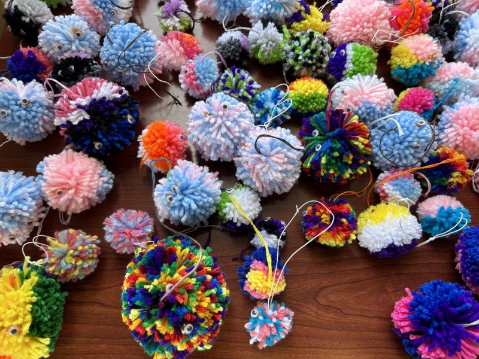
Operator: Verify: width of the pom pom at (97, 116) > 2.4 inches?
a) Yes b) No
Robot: a)
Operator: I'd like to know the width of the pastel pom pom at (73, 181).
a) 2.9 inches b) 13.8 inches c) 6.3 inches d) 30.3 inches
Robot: a)
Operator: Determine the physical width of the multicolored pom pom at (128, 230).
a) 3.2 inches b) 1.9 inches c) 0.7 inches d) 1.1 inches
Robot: b)
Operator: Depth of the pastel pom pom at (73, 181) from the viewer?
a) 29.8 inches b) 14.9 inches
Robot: b)
